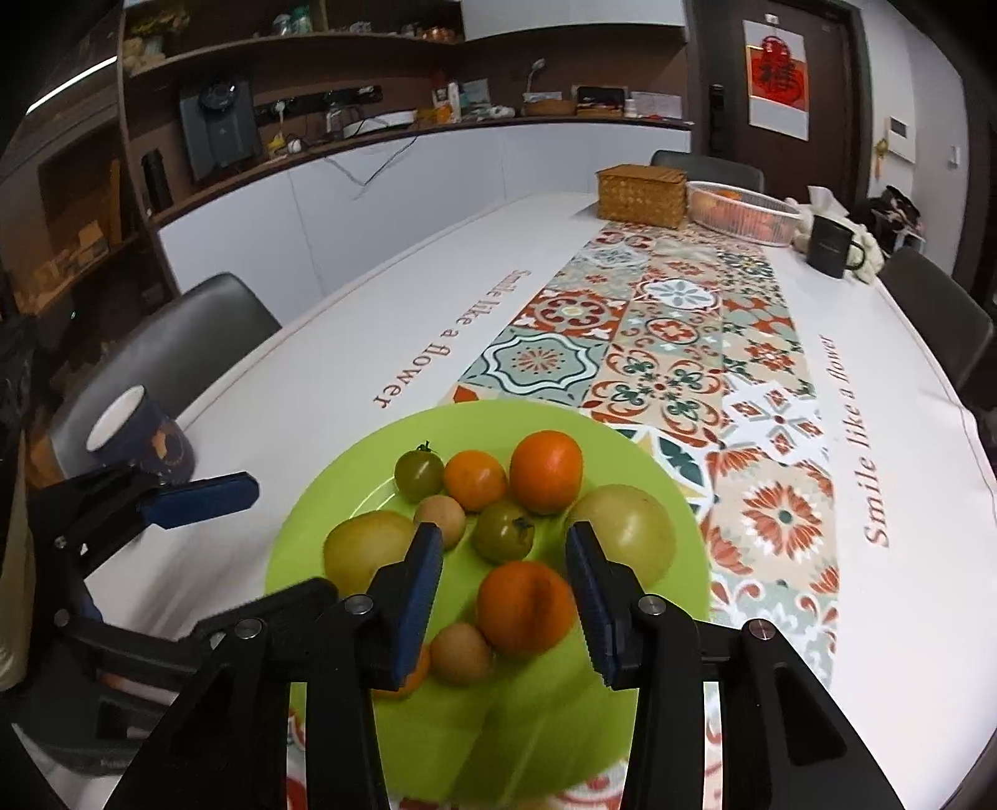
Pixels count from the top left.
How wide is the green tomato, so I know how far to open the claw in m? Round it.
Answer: 0.03 m
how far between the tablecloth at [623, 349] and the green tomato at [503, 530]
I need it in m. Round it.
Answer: 0.20 m
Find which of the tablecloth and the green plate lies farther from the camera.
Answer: the tablecloth
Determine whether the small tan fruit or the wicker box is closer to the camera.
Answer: the small tan fruit
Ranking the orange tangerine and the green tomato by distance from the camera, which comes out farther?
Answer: the green tomato
